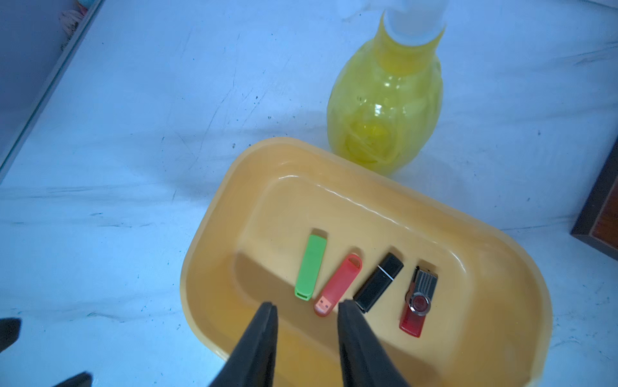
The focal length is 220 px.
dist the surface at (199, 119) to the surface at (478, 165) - 32.2 cm.
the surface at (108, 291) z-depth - 25.2 cm.
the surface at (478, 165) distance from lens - 22.0 cm.
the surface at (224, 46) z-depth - 29.0 cm.
